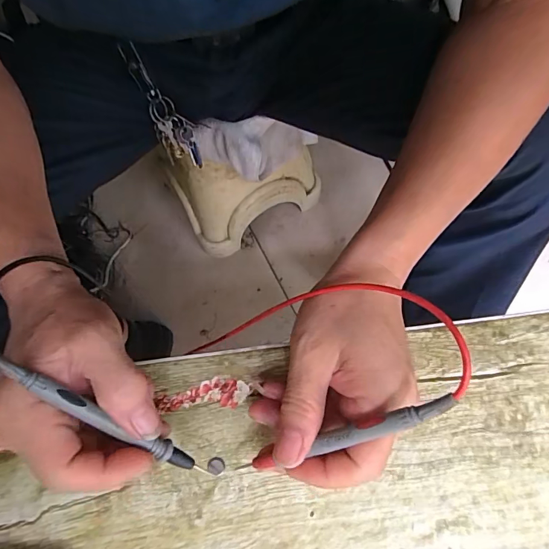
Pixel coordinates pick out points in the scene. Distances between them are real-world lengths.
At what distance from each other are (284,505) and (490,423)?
0.153 metres

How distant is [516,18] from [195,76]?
32.1 centimetres

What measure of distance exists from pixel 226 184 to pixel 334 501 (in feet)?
1.786

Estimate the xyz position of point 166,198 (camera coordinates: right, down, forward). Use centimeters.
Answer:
(-24.7, -17.4, 92.6)

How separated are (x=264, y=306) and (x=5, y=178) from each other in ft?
1.829

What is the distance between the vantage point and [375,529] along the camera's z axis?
25.9 cm

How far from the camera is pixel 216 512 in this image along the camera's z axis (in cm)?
26.5

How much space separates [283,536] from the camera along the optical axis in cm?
25.8

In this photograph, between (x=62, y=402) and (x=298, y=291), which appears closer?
(x=62, y=402)

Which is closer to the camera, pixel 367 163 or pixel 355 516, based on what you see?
pixel 355 516

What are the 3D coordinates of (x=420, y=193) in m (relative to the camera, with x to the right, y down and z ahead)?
(0.093, -0.052, 0.258)

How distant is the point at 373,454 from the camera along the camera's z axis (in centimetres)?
21.0

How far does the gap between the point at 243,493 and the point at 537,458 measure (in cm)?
19.9

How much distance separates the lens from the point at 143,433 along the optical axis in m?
0.225

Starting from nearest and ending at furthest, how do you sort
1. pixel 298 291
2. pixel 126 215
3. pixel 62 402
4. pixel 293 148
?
pixel 62 402 < pixel 293 148 < pixel 298 291 < pixel 126 215

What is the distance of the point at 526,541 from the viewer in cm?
25.5

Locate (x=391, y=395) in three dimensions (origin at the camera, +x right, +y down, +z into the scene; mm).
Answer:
(62, 64, 212)

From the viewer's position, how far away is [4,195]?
0.933ft

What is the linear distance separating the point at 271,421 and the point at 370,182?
748mm

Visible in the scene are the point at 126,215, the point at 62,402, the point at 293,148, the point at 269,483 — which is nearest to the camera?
the point at 62,402

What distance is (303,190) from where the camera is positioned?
2.743 ft

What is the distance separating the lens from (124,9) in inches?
11.98

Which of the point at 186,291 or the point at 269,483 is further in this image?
the point at 186,291
